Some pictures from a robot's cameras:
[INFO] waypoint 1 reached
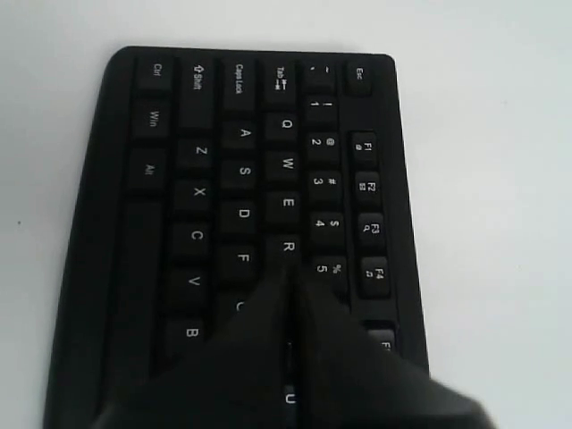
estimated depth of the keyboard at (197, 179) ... 186 mm
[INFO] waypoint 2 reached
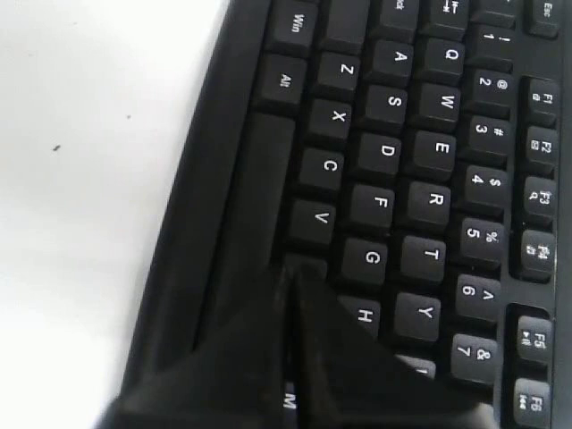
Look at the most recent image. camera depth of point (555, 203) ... 154 mm
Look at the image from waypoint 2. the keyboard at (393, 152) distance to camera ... 153 mm
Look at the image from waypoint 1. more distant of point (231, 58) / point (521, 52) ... point (521, 52)
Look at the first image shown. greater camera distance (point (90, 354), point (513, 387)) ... point (513, 387)
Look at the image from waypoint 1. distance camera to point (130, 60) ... 205 mm
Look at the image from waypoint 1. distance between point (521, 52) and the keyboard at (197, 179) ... 193 mm
